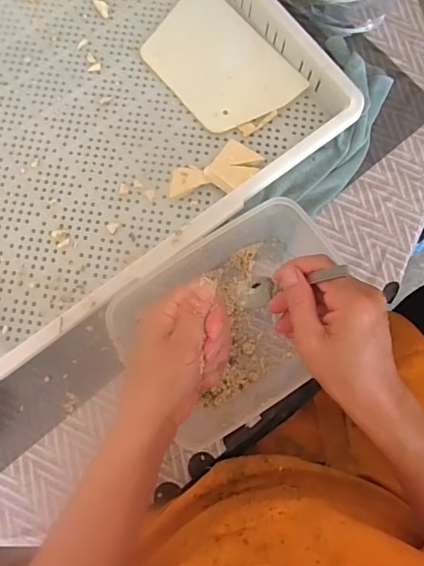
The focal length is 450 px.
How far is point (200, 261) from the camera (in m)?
0.382
